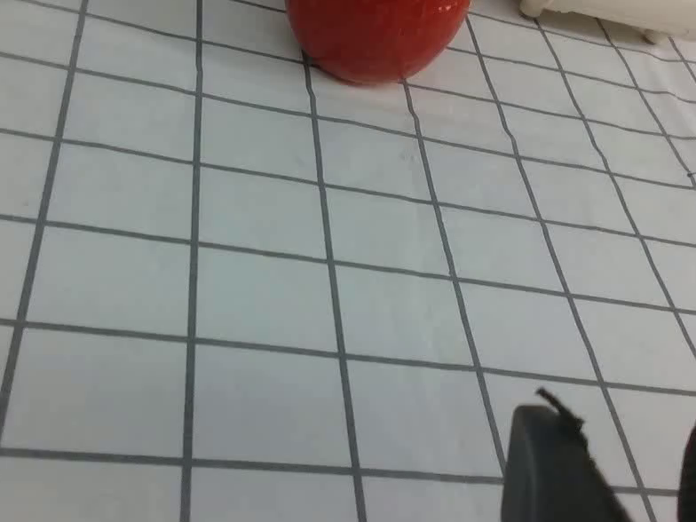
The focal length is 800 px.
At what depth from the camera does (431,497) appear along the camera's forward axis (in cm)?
22.9

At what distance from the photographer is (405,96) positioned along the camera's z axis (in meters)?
0.366

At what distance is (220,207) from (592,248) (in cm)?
15.8

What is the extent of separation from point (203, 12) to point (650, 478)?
26.1cm

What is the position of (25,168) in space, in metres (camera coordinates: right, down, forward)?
(-0.106, -0.030, 0.260)

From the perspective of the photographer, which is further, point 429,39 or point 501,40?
point 501,40

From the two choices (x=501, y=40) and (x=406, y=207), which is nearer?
(x=406, y=207)

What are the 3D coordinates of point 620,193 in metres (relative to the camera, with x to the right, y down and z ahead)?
(0.124, -0.031, 0.371)

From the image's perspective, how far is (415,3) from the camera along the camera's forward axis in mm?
321

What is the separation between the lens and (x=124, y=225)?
0.257 m

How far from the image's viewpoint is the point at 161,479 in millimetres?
204

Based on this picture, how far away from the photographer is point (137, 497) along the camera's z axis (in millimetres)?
199

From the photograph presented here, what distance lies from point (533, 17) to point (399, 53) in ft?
0.538

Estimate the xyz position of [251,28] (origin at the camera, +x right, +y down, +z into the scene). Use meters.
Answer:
(-0.044, -0.105, 0.362)

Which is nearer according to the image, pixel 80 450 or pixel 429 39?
pixel 80 450

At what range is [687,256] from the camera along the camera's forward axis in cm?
35.6

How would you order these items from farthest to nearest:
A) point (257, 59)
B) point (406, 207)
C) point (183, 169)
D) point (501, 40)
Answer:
1. point (501, 40)
2. point (257, 59)
3. point (406, 207)
4. point (183, 169)

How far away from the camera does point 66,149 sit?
271 millimetres

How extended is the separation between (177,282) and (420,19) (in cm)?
15.4

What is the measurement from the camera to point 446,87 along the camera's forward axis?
1.261 ft

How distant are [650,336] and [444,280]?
85 millimetres

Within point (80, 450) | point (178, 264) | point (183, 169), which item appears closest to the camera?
point (80, 450)
